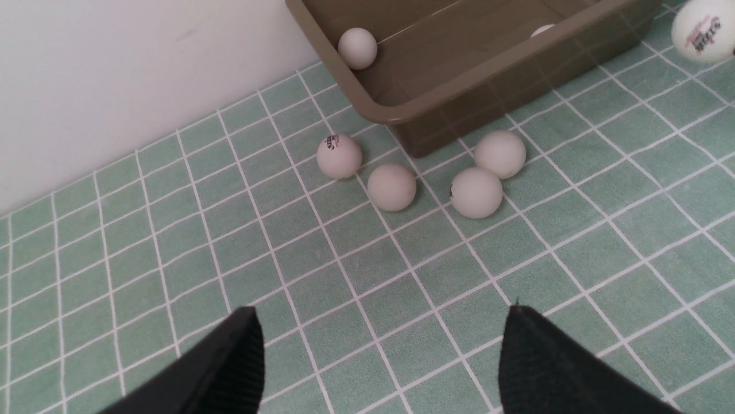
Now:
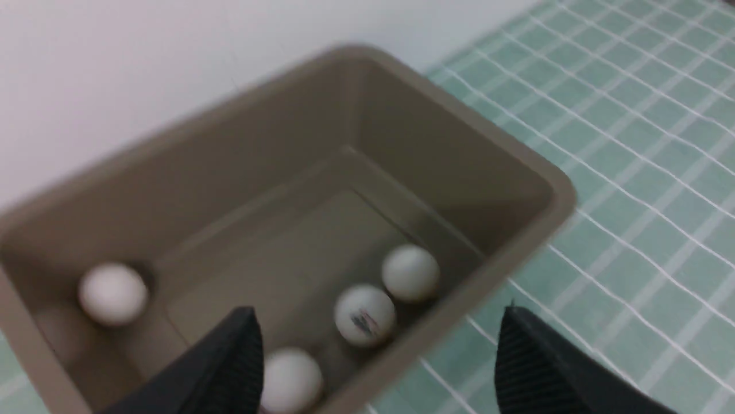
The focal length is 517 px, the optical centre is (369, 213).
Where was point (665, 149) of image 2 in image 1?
out of view
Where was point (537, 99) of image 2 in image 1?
out of view
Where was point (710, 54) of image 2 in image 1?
out of view
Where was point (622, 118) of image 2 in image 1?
out of view
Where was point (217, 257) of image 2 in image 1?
[423, 39]
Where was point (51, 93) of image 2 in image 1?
out of view
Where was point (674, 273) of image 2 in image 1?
out of view
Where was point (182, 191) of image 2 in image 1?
out of view
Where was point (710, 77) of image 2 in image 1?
out of view
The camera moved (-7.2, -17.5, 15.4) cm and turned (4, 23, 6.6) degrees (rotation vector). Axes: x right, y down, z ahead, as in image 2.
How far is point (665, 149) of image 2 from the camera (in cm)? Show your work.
Same point in image 1: out of view, so can't triangulate
Depth ≈ 48.4 cm
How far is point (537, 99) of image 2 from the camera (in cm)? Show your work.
Same point in image 1: out of view, so can't triangulate
Depth ≈ 52.6 cm
